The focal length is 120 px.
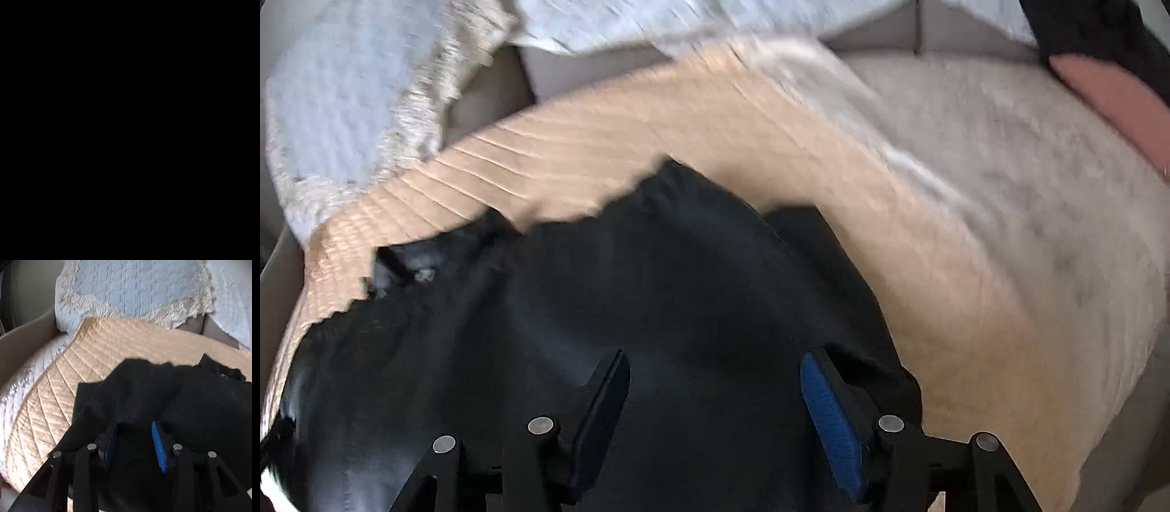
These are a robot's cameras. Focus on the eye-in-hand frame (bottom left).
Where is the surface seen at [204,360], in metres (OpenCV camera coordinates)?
(0.190, -0.067, 0.240)

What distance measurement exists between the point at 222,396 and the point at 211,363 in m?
0.118

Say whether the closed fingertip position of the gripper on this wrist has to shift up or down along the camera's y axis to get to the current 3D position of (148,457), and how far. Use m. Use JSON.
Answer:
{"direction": "down", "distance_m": 0.026}

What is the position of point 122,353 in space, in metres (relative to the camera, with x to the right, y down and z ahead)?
(-0.009, -0.079, 0.288)

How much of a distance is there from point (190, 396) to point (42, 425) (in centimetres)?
21.6

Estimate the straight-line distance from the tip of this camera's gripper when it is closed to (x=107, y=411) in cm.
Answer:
3.2

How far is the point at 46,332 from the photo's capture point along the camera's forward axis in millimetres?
413

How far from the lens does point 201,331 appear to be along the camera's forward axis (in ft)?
1.554

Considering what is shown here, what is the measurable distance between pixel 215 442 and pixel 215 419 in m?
0.033

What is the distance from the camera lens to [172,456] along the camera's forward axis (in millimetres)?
64

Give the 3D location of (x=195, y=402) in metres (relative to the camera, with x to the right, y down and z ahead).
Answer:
(0.093, 0.021, 0.140)

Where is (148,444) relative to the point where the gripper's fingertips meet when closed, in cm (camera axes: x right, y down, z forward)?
(1.5, 1.7, -2.1)

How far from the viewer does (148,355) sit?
0.284m

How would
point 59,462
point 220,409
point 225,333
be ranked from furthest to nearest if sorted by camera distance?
point 225,333
point 220,409
point 59,462

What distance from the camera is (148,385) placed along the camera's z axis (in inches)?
6.15

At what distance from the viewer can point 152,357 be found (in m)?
0.278

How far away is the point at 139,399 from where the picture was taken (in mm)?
141

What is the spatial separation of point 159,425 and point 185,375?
0.359 ft

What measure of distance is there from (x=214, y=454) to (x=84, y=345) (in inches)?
14.40

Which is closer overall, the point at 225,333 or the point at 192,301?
the point at 192,301

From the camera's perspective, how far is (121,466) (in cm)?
9.2

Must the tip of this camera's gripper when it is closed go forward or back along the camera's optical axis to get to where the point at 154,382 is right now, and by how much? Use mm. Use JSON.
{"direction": "forward", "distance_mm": 31}

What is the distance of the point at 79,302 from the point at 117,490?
60.8 cm

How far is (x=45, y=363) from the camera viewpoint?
0.875 ft

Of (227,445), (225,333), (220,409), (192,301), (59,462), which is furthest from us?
(225,333)

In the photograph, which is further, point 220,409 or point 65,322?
point 65,322
